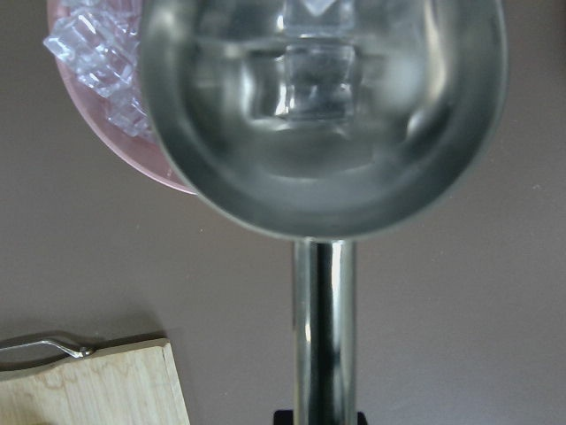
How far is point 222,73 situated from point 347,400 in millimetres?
101

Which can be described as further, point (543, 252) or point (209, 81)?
point (543, 252)

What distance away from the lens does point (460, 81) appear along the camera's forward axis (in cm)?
12.6

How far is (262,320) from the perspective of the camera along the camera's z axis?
12.81 inches

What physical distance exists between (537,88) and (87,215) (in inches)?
13.99

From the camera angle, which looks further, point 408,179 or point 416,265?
point 416,265

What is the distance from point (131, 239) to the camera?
12.67 inches

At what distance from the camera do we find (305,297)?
0.342ft

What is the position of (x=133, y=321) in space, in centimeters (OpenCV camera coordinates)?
(-12.1, 8.9, 32.9)

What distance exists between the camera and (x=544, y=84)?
30.1cm

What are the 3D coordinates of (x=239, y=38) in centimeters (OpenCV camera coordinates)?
(-1.4, -5.4, 12.8)

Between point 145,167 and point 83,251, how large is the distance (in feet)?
0.46

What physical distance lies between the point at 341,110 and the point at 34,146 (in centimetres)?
28.5

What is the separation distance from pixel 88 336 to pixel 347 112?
301 mm

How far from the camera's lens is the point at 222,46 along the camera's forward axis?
12.8 cm

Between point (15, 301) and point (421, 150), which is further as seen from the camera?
point (15, 301)

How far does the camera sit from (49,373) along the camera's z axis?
1.039ft

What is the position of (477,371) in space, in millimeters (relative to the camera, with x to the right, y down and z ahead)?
(154, 128, 326)

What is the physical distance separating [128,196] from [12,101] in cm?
11.4

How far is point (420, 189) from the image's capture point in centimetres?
12.3

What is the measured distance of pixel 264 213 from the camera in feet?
0.39
